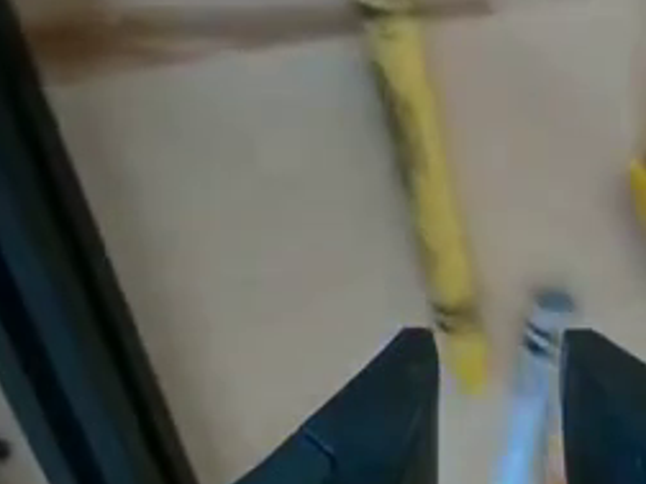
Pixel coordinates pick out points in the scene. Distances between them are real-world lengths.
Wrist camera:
Operator: Distance, the spot at <221, 444> to the spot at <588, 231>? Don't use digits.
Robot: Four inches
Operator: Distance, the spot at <629, 19> to the spot at <260, 480>? Don't use digits.
Robot: Four inches
Operator: Distance, the spot at <231, 19> to the spot at <534, 47>? Don't use digits.
Robot: Two inches
